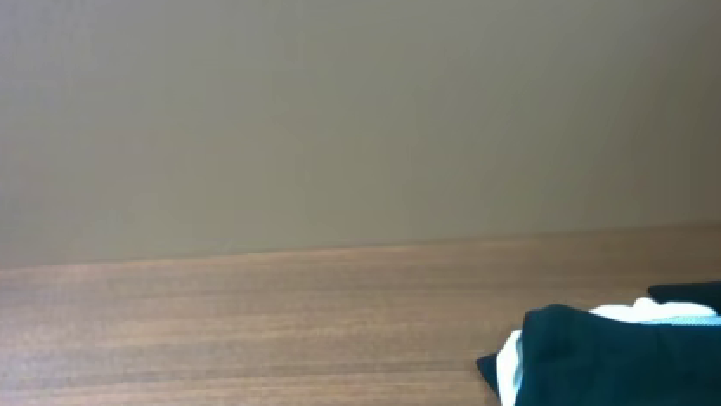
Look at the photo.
Is the plain wall at x=392, y=73 more than 1400 millimeters from where the picture was taken?
nope

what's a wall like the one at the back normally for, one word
Enclosing

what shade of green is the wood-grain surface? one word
Brown

How far is the spot at x=484, y=35 from me, looking through this camera?
531 millimeters

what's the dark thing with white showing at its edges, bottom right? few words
a bunched-up piece of fabric

how far is the spot at x=484, y=35 from the plain wall at x=392, y=73 in real life
94 millimeters

